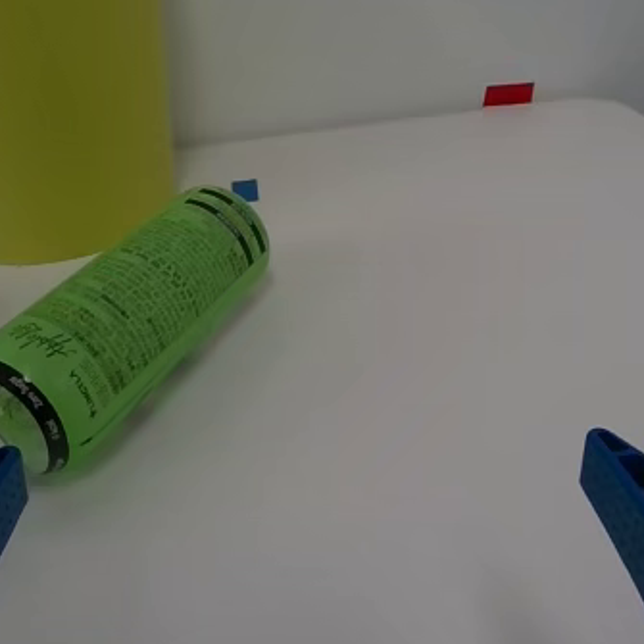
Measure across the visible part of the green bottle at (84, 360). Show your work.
True span ≈ 6.0 cm
Endpoints: (31, 307), (133, 409)
Span in the image = √((133 − 31)² + (409 − 307)²) = 144 px
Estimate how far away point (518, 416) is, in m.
0.32
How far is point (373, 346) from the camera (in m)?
0.37
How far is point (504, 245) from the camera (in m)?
0.45
